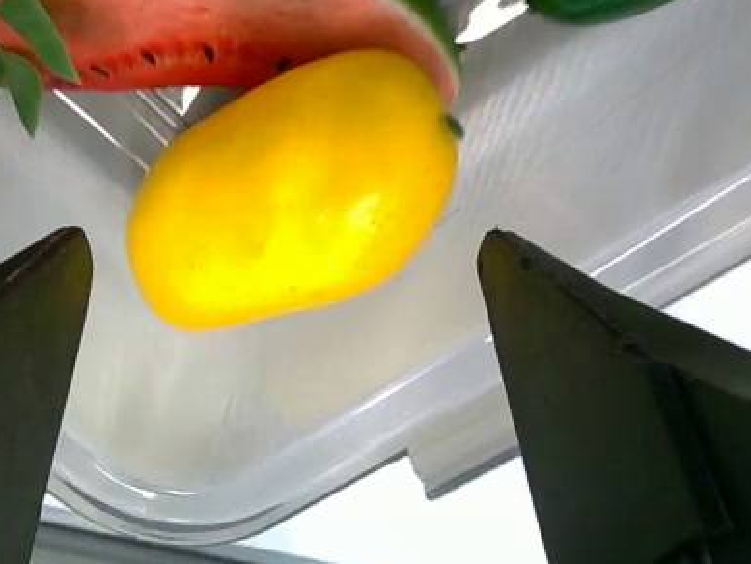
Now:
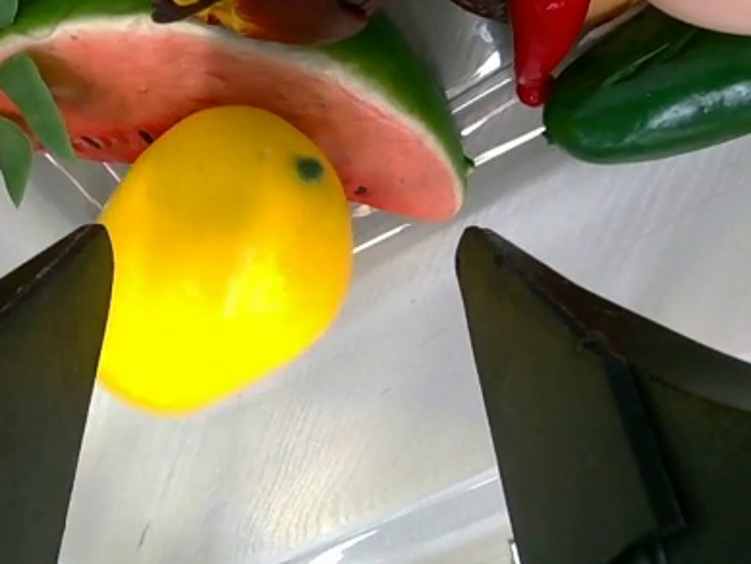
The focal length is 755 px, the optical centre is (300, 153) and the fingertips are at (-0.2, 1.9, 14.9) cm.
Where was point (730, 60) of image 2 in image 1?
out of view
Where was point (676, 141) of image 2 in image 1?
out of view
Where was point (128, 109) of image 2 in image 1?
[127, 29]
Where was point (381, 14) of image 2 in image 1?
out of view
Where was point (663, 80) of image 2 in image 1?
out of view
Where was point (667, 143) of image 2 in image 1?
out of view
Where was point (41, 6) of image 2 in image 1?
out of view
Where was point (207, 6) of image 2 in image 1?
out of view
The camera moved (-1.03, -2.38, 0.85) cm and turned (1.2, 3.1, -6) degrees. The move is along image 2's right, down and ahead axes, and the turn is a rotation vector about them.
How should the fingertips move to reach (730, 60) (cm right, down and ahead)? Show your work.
In image 1: out of view, so can't triangulate
Depth by eye ≈ 16.8 cm
Right of the camera = (x - centre x) * depth / focal length = (730 - 300) * 16.8 / 755 = 9.6 cm
Down from the camera = (y - centre y) * depth / focal length = (60 - 153) * 16.8 / 755 = -2.1 cm
Offset = (right, down, depth) - fingertips = (9.6, -2.1, 16.8) - (-0.2, 1.9, 14.9) = (9.8, -4.0, 1.9) cm
If I closed now, would that point be between the fingertips? no
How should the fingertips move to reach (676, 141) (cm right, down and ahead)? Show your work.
In image 1: out of view, so can't triangulate
Depth by eye ≈ 17.9 cm
Right of the camera = (x - centre x) * depth / focal length = (676 - 300) * 17.9 / 755 = 8.9 cm
Down from the camera = (y - centre y) * depth / focal length = (141 - 153) * 17.9 / 755 = -0.3 cm
Offset = (right, down, depth) - fingertips = (8.9, -0.3, 17.9) - (-0.2, 1.9, 14.9) = (9.1, -2.2, 3.0) cm
If I closed now, would that point be between the fingertips? no
